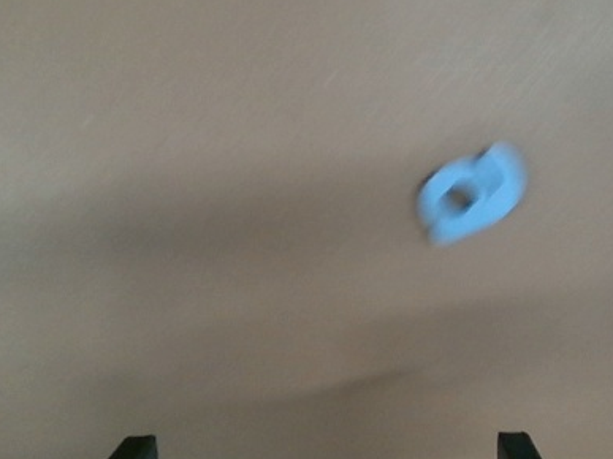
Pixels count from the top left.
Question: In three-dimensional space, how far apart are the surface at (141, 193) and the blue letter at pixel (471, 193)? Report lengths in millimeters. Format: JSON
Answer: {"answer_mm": 114}

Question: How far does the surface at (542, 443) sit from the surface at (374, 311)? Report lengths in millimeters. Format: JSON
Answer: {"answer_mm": 81}

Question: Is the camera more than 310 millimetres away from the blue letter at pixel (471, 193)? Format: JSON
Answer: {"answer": false}

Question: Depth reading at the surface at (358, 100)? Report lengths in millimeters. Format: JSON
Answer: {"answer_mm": 209}

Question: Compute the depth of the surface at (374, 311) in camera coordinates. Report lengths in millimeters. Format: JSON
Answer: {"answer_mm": 219}

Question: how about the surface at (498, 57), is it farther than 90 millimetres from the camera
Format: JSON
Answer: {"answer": true}

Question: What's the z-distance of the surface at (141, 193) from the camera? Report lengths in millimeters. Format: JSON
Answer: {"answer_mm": 221}

